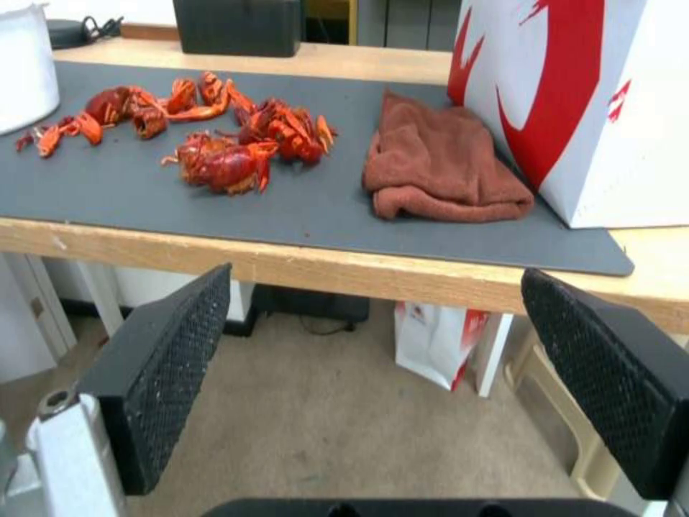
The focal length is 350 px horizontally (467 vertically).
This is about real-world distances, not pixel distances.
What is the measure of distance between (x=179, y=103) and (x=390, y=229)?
1.035ft

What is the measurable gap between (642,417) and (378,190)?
234 mm

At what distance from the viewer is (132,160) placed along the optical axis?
351 mm

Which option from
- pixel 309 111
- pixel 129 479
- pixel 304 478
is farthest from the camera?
pixel 304 478

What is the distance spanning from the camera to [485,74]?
0.383 meters

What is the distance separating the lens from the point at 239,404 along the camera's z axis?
3.707ft

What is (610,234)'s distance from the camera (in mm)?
284

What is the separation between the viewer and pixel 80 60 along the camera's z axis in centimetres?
66.3

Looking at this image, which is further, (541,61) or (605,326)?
(541,61)

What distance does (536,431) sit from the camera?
107.2 centimetres

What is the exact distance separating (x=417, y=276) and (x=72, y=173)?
1.062ft

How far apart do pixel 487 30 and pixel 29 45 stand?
1.644 ft

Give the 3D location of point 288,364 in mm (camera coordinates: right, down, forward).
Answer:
(-198, 279, 1229)

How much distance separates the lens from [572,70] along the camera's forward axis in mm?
272

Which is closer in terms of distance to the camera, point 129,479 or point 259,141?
point 129,479

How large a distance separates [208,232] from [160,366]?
20.8 centimetres

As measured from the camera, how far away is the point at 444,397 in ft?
3.760

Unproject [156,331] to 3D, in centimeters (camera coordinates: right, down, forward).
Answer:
(-4.2, 1.2, 7.8)

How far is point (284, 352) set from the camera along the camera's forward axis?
1.261m

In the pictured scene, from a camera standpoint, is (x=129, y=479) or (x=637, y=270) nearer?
(x=129, y=479)

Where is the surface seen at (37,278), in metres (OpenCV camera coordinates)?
(-0.956, 0.047, 1.086)

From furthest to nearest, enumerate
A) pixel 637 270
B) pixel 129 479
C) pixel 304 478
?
pixel 304 478
pixel 637 270
pixel 129 479

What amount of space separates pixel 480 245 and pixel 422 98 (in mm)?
326
